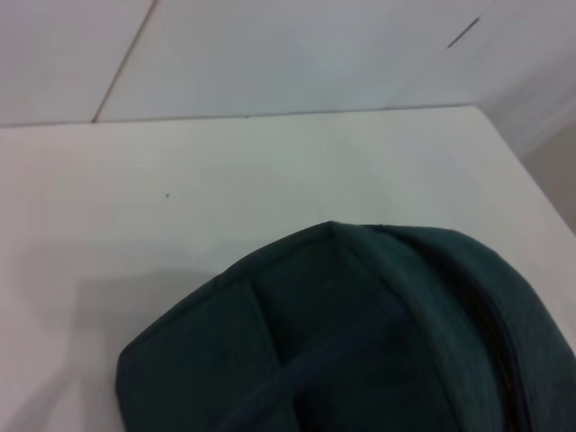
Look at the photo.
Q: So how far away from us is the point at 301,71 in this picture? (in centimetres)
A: About 48.7 centimetres
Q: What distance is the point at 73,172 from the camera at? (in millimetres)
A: About 369 millimetres
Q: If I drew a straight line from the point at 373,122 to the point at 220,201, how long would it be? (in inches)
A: About 11.0 inches
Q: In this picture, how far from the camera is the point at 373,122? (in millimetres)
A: About 645 millimetres
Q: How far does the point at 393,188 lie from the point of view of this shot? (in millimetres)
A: About 599 millimetres
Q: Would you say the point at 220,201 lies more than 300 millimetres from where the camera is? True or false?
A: True
